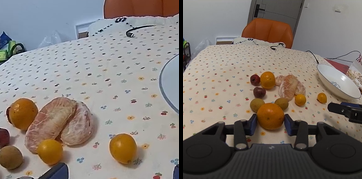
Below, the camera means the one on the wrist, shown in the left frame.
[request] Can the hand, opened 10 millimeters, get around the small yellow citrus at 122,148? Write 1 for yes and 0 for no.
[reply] 0
